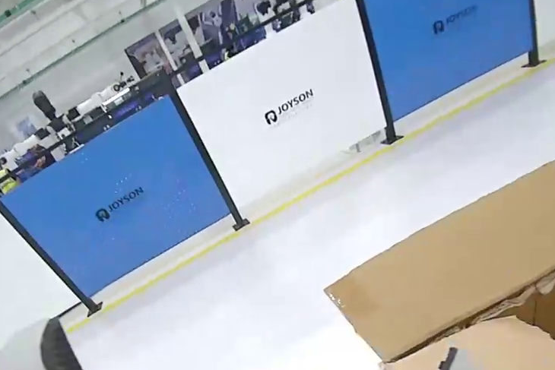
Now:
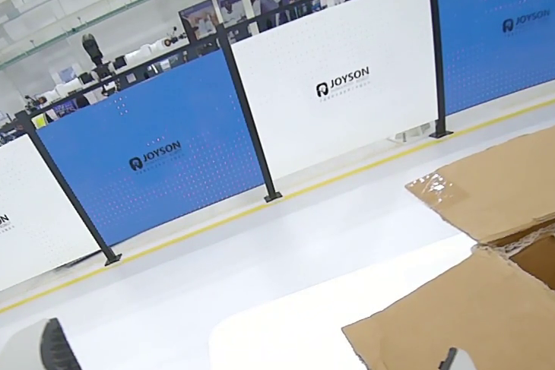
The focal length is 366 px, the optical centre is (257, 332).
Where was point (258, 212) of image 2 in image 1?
[229, 241]
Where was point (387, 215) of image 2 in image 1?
[351, 230]
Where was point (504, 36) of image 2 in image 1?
[436, 37]
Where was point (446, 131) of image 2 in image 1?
[397, 135]
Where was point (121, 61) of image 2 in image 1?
[74, 112]
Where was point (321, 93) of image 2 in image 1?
[271, 120]
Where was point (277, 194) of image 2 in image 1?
[245, 221]
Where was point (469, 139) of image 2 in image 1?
[420, 141]
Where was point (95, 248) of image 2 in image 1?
[75, 300]
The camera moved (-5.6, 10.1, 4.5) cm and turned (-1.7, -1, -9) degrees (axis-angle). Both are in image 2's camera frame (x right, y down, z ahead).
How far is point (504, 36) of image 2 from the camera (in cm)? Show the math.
Match in image 1: (436, 37)
Lens distortion: too large to triangulate
Depth ≈ 236.6 cm
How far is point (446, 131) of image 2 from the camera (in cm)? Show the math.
Match in image 1: (397, 135)
Lens distortion: too large to triangulate
Depth ≈ 271.8 cm
